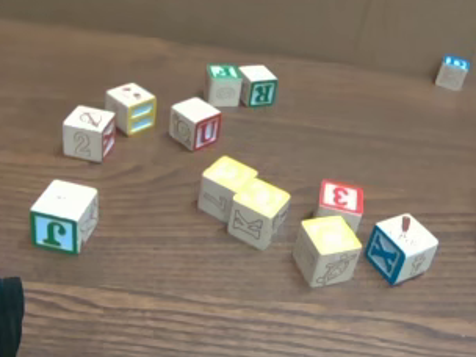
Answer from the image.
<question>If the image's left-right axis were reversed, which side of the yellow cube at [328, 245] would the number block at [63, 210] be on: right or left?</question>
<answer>Right</answer>
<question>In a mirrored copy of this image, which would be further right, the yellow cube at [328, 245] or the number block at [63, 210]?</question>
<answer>The number block</answer>
